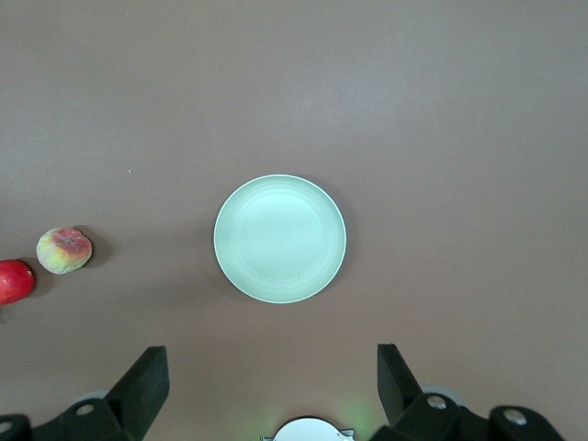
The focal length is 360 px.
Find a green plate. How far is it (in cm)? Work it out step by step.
Location: (280, 239)
Edge pixels: (214, 238), (345, 238)
Size in pixels = 345 - 214 = 131 px
Physical size ≈ 22.3 cm
Distance from the camera = focal length × physical size / size in pixels = 360 × 22.3 / 131 = 61.3 cm
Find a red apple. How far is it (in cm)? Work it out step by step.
Location: (16, 279)
Edge pixels: (17, 260), (17, 300)
Size in pixels = 300 - 260 = 40 px
Physical size ≈ 7.0 cm
Distance from the camera = focal length × physical size / size in pixels = 360 × 7.0 / 40 = 63.0 cm
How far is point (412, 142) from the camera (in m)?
0.595
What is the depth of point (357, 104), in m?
0.584
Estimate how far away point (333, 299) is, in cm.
64.8
